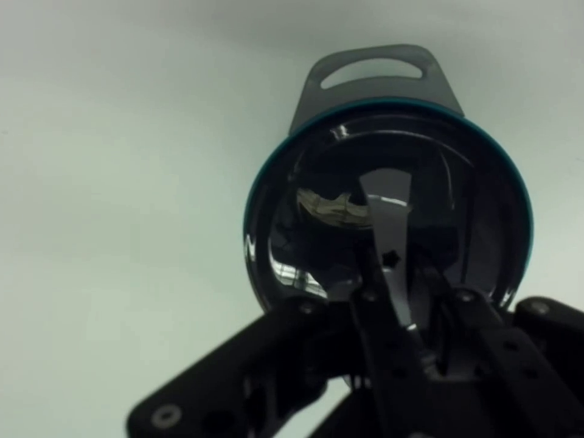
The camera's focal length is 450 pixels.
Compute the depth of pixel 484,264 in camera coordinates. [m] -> 0.178 m.
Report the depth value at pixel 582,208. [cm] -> 25.2 cm.
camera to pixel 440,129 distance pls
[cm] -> 16.5 cm.
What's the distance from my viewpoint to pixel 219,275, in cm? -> 29.3 cm.
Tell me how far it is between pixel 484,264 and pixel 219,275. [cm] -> 17.1 cm.
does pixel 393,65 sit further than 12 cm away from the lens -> Yes.
